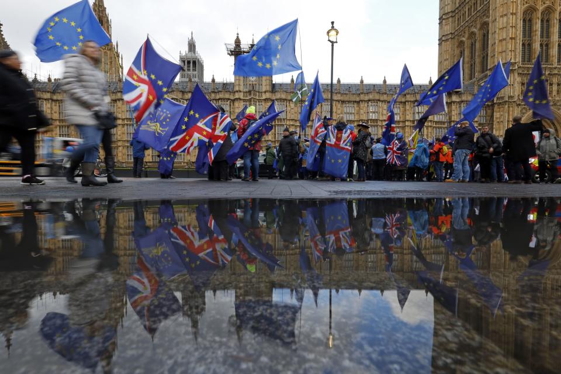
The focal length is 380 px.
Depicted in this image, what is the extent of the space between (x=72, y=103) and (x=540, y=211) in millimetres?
4596

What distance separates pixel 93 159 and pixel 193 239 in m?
3.68

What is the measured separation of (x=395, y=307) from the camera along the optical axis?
87cm

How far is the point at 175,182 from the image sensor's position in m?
6.77

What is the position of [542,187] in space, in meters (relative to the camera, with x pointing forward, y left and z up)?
(6.66, -4.58, -0.01)

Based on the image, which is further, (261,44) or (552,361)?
(261,44)

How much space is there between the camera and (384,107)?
40.6 metres

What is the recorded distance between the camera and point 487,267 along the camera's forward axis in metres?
1.22

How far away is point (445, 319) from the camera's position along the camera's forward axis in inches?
31.3

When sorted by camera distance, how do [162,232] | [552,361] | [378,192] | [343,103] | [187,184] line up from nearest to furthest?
[552,361] → [162,232] → [378,192] → [187,184] → [343,103]

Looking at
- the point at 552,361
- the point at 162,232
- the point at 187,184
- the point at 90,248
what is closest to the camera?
the point at 552,361

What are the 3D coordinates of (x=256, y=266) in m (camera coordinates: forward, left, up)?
(1.23, 0.08, -0.26)

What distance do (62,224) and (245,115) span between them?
249 inches

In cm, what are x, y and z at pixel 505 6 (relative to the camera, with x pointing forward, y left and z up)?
(3816, -2251, 1806)

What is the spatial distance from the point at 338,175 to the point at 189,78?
126 feet

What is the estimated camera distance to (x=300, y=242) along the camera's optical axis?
5.47 ft

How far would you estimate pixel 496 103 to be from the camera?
38.3 meters

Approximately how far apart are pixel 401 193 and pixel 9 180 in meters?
6.38

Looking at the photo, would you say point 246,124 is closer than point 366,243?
No

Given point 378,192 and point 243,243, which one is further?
point 378,192

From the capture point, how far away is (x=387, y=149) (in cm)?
1159

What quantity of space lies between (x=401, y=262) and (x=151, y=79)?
6.39 meters

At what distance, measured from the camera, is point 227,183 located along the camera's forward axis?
22.9ft
